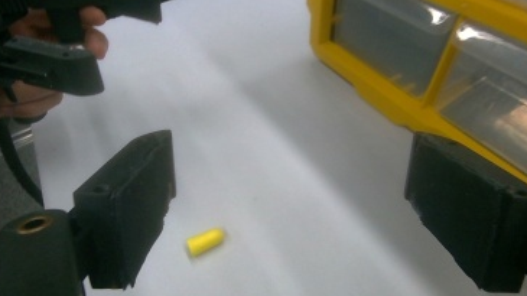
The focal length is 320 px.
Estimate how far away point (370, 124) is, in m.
0.279
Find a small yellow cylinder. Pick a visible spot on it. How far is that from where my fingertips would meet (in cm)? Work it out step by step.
Where the fingertips would meet: at (285, 143), depth ≈ 11.2 cm
Small yellow cylinder: at (205, 241), depth ≈ 20.8 cm
Forward = object depth - fingertip depth = 20.8 - 11.2 = 9.6 cm
Right of the fingertips ≈ -4.5 cm
Down from the fingertips ≈ 7.1 cm
Total distance = sqrt(forward^2 + right^2 + down^2) = sqrt(9.6^2 + (-4.5)^2 + 7.1^2) = 12.8 cm
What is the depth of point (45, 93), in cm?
22.4
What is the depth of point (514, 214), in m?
0.061
